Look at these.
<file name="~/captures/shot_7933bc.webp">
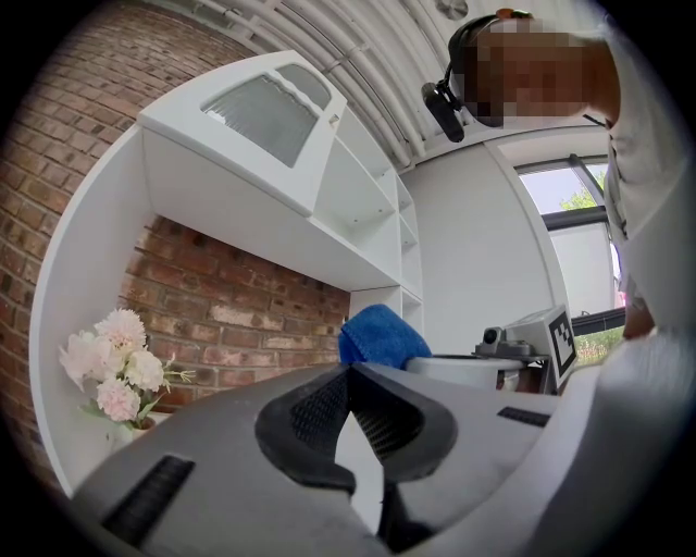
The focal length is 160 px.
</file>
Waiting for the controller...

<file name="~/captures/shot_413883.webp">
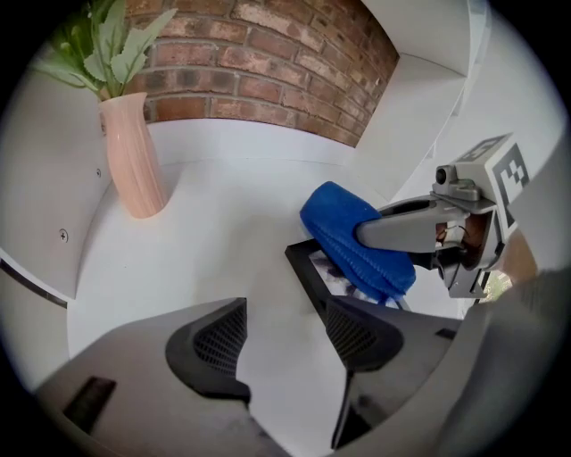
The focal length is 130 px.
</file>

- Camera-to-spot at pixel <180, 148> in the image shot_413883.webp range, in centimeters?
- It's roughly 18.8 cm from the lens.
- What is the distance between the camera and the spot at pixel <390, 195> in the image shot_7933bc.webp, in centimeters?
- 72.2 cm.
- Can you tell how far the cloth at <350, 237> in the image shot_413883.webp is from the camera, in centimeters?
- Its depth is about 13.0 cm.
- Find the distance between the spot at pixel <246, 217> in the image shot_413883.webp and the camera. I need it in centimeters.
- 16.4 cm.
